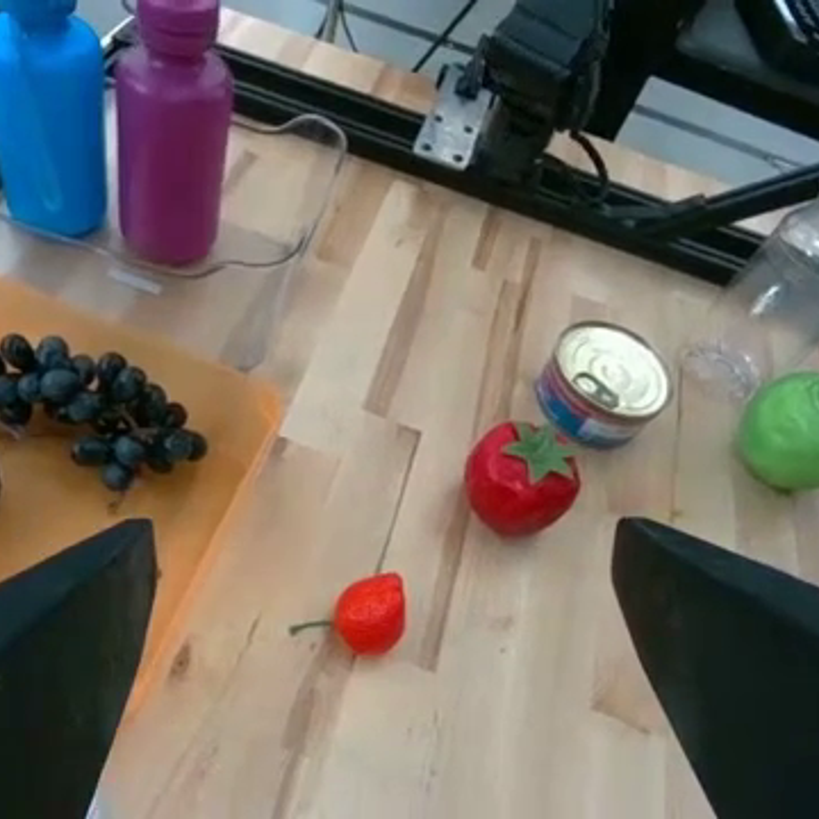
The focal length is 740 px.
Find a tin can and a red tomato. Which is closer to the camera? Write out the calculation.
Tin can: pixel (601, 387), depth ≈ 49.3 cm
Red tomato: pixel (522, 476), depth ≈ 41.6 cm
Compare the depths: 41.6 < 49.3
Closer to the camera: red tomato
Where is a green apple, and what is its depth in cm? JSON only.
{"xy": [808, 433], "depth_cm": 47.7}
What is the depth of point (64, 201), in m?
0.504
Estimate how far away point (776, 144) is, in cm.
252.1
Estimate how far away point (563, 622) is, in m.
0.428
